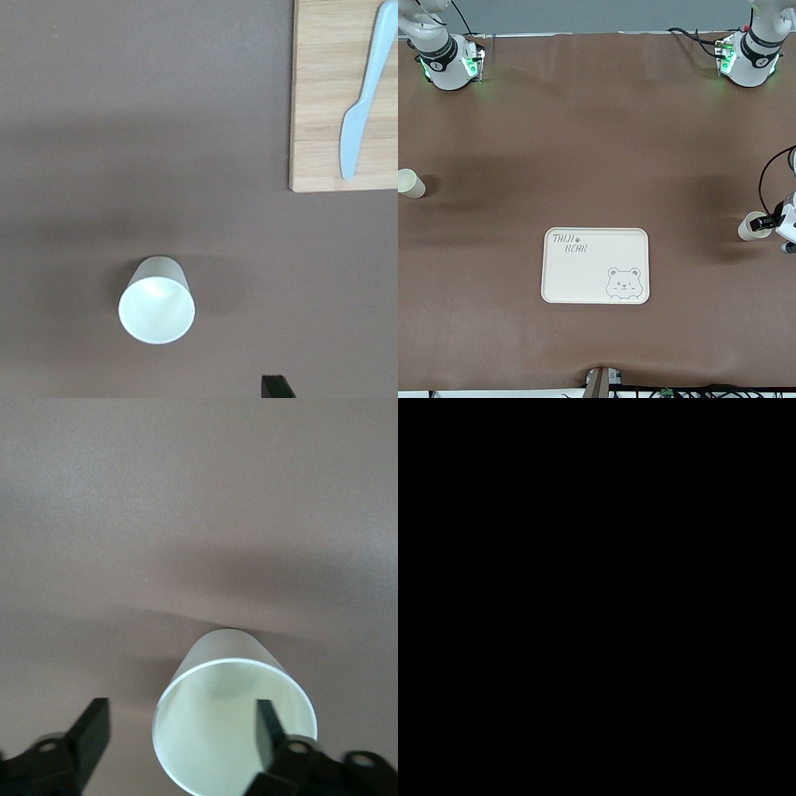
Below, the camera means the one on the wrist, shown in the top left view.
Query: Is the wooden cutting board @ x=387, y=164 rightward of where the gripper currently is?
Result: yes
Query: How far away along the pointing direction is the wooden cutting board @ x=387, y=164 from the gripper fingertips? I need it in m.
Result: 0.308m
